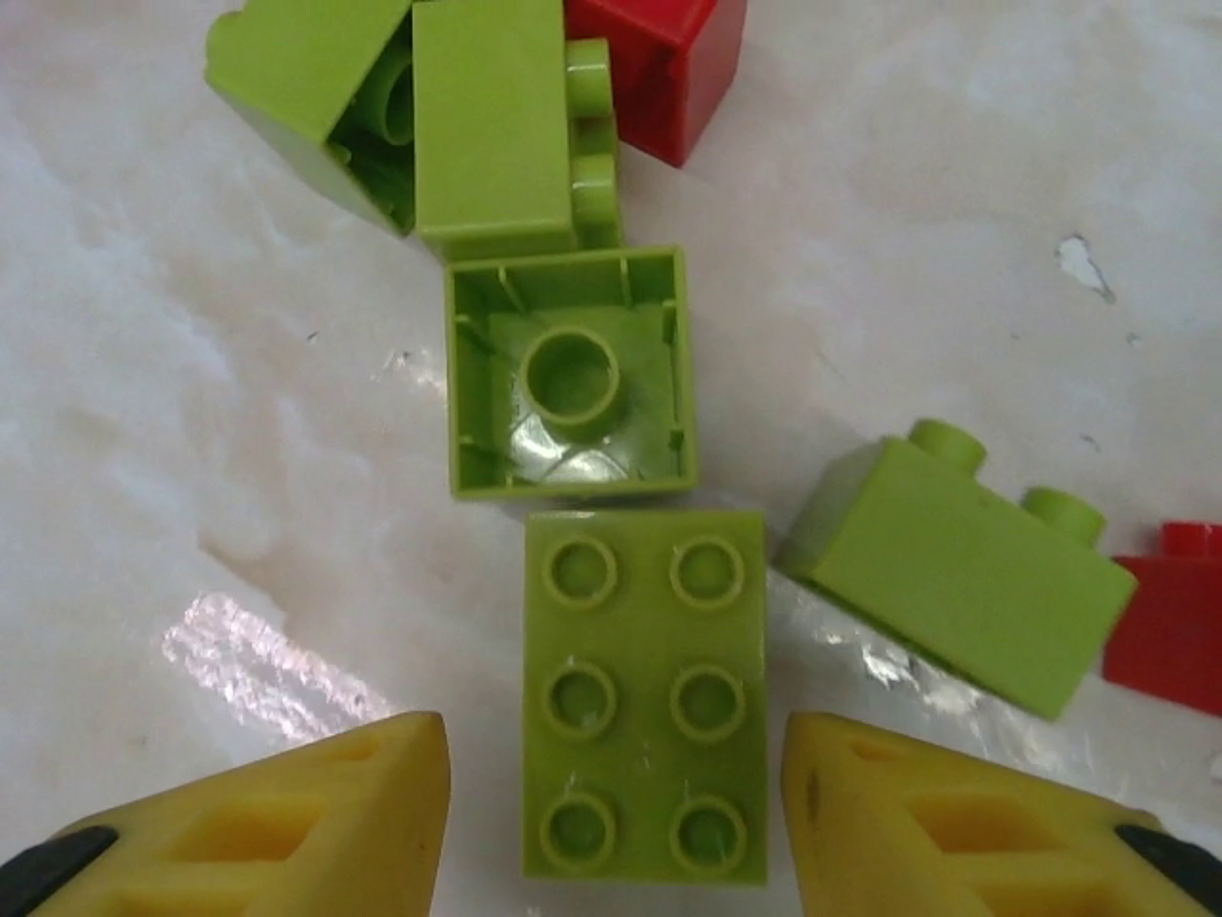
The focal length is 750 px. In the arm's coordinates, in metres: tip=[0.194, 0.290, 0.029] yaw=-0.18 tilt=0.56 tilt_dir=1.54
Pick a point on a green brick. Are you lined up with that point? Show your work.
Green brick: at (569, 354)
Going straight down, the gripper lands at: (617, 746)
Error right in the image ≈ -0.007 m
Error up in the image ≈ 0.051 m
Image right, in the arm's axes = (cos(yaw), sin(yaw)) = (cos(-0.18), sin(-0.18)) = (0.984, -0.179)
Image up, in the arm's axes = (-sin(yaw), cos(yaw)) = (0.179, 0.984)
Move = error right × image right + error up × image up = -0.007 × (0.984, -0.179) + 0.051 × (0.179, 0.984) = (0.002, 0.051) m
Target = tip + move = (0.194, 0.290) + (0.002, 0.051) = (0.196, 0.341) m
Length of the move = √(0.002² + 0.051²) = 0.051 m
Lined up (within 0.02 m)? 0.051 ≥ 0.02, so no
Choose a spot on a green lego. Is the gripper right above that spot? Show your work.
Green lego: at (646, 616)
Going straight down, the gripper lands at: (617, 746)
Error right in the image ≈ 0.003 m
Error up in the image ≈ 0.016 m
Image right, in the arm's axes = (cos(yaw), sin(yaw)) = (cos(-0.18), sin(-0.18)) = (0.984, -0.179)
Image up, in the arm's axes = (-sin(yaw), cos(yaw)) = (0.179, 0.984)
Move = error right × image right + error up × image up = 0.003 × (0.984, -0.179) + 0.016 × (0.179, 0.984) = (0.006, 0.015) m
Target = tip + move = (0.194, 0.290) + (0.006, 0.015) = (0.200, 0.305) m
Length of the move = √(0.006² + 0.015²) = 0.016 m
Lined up (within 0.02 m)? 0.016 < 0.02, so yes
